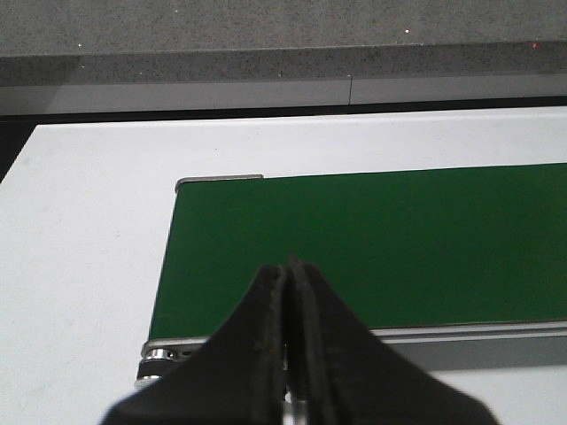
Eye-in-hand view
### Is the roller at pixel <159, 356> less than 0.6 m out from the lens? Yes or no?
Yes

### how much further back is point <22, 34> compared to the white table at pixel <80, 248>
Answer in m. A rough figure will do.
0.12

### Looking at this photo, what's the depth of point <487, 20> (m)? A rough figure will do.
0.53

